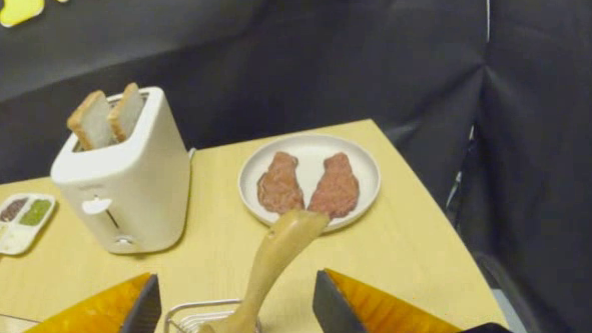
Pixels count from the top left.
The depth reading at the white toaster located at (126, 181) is 0.306 m.
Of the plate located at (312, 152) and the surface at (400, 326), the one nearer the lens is the surface at (400, 326).
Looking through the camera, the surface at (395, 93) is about 0.742 m away.
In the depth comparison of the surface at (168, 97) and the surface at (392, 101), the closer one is the surface at (168, 97).
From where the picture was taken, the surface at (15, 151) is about 0.560 m away.
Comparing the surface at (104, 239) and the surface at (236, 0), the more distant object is the surface at (236, 0).
